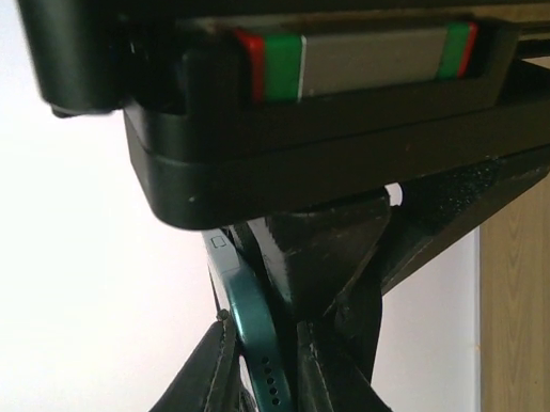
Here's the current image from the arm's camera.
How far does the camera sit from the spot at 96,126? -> 49.7 centimeters
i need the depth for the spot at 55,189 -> 48.9 centimeters
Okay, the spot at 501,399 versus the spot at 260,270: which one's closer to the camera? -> The spot at 260,270
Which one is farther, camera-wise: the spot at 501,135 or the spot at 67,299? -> The spot at 67,299
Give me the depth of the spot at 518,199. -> 46.0 centimeters
